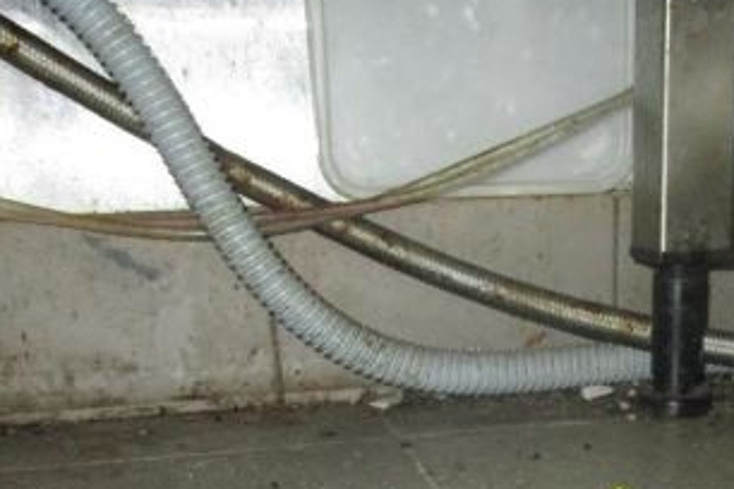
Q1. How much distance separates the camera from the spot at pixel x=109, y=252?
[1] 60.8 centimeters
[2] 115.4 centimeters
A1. 1

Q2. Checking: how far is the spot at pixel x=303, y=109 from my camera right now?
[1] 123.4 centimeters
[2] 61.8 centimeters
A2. 2

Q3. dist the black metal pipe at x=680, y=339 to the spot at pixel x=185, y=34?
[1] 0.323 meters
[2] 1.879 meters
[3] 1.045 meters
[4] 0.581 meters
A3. 1

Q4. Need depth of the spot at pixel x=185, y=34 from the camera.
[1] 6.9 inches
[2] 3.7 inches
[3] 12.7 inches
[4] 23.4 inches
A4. 4

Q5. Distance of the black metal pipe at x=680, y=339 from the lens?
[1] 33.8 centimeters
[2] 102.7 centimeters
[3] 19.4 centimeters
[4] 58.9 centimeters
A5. 4

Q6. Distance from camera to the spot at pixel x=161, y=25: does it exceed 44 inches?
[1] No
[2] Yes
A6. 1

